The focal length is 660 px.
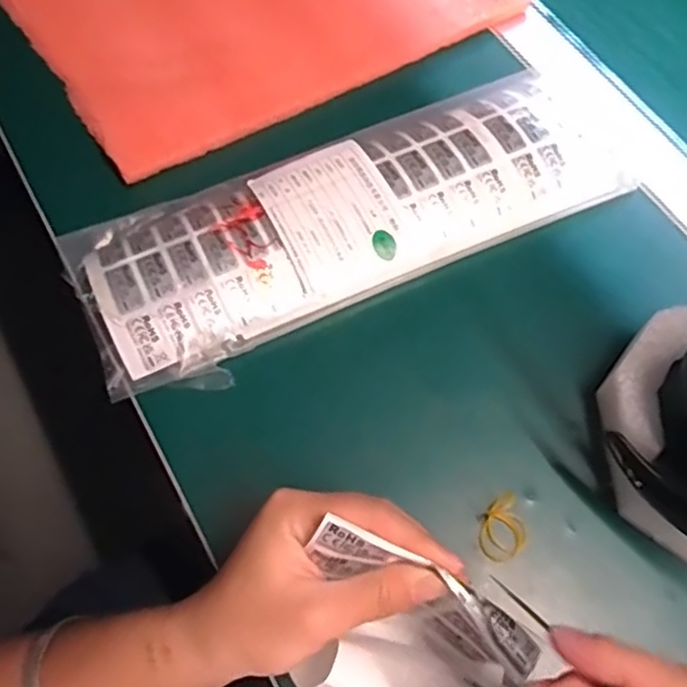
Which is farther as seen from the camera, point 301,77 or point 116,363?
point 301,77

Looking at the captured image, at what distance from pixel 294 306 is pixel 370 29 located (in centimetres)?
22.9

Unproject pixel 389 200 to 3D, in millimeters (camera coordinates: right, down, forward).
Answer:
(28, -87, 402)

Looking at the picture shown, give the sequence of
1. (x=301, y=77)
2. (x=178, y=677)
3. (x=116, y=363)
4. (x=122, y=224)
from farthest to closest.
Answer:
1. (x=301, y=77)
2. (x=122, y=224)
3. (x=116, y=363)
4. (x=178, y=677)

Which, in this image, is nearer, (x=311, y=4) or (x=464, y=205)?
(x=464, y=205)

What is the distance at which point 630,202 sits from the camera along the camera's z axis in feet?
1.409

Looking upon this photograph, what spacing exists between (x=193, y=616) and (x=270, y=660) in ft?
0.128

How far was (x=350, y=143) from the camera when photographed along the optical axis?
1.401ft

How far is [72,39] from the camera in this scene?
18.87 inches

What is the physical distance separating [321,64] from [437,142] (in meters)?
0.112

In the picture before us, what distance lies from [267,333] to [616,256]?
0.219 metres

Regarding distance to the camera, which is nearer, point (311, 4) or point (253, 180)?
point (253, 180)

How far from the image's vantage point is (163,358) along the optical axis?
378 millimetres

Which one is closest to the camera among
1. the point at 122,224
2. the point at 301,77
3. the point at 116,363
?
the point at 116,363

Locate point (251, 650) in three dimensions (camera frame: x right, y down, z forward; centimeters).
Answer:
(-3.8, 12.8, 27.6)

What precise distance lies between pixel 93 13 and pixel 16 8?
0.062 metres

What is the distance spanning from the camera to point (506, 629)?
10.64 inches

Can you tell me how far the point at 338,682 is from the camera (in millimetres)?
264

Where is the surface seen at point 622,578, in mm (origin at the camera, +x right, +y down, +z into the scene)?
(144, 122, 343)

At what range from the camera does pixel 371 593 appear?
0.901 ft

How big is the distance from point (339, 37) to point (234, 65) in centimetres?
7.9

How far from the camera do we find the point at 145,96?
45.2 cm

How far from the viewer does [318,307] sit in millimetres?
396
